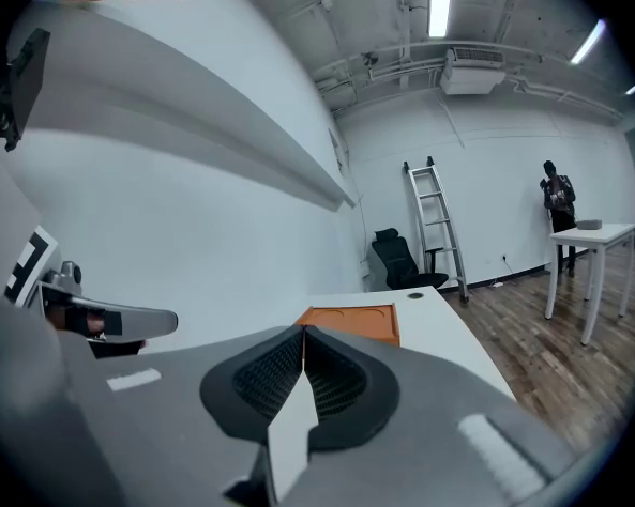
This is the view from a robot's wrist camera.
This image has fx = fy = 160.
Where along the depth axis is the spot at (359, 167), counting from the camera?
2.32 metres.
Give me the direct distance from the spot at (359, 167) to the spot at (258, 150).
2.14 metres.
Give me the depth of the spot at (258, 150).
0.61 metres.
